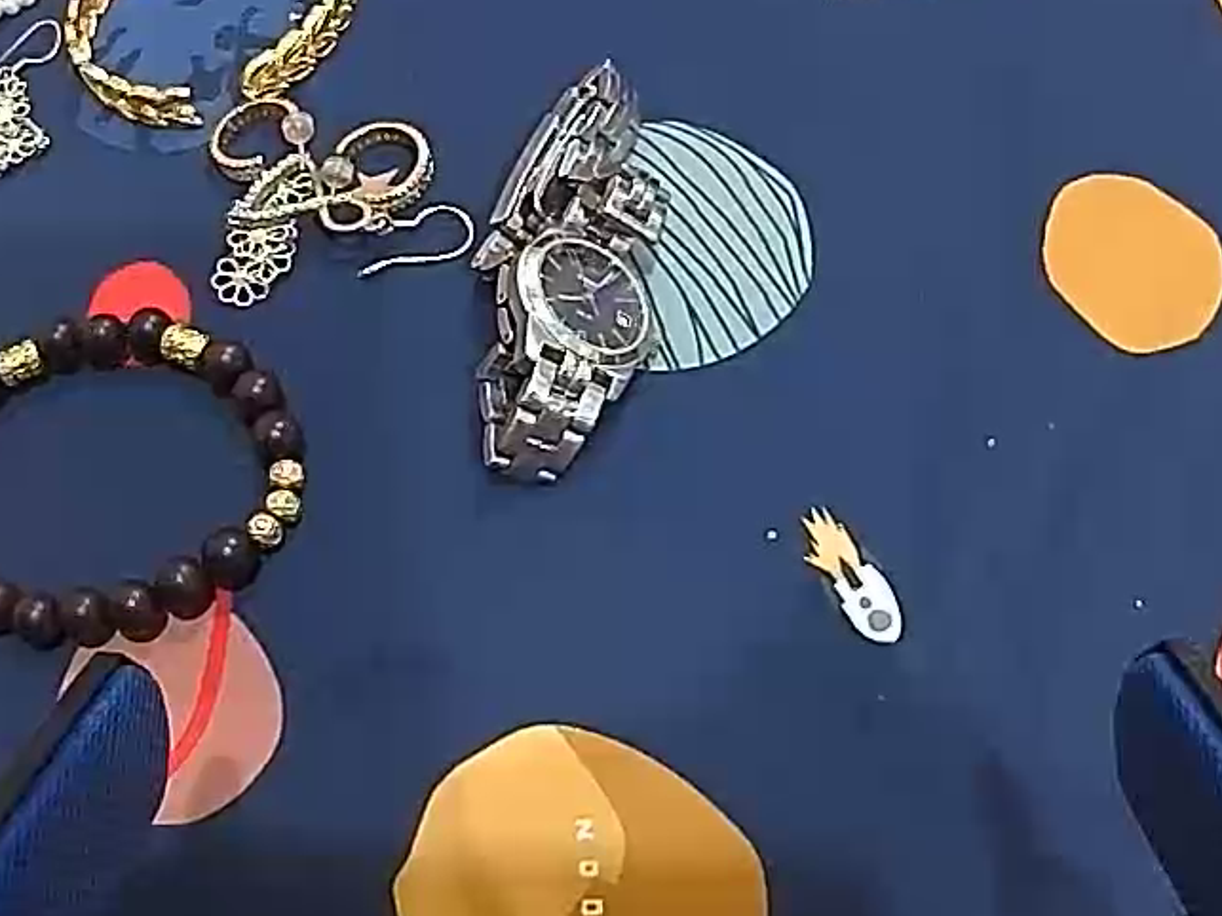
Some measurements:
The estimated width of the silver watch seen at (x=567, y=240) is 0.9 inches.
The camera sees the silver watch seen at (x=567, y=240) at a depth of 6.9 inches.
